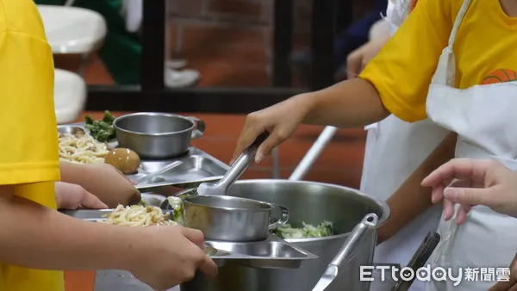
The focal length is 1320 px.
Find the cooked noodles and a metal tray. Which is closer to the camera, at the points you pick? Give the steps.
Cooked noodles: pixel (139, 216), depth: about 188.8 cm
Metal tray: pixel (175, 176), depth: about 222.8 cm
Compare the depths: 188.8 < 222.8
Answer: cooked noodles
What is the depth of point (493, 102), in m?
2.006
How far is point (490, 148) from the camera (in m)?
2.013
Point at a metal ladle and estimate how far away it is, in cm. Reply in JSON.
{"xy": [233, 170], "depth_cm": 201.0}
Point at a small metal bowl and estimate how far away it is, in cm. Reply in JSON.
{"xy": [232, 218], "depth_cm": 179.6}
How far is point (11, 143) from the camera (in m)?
1.558
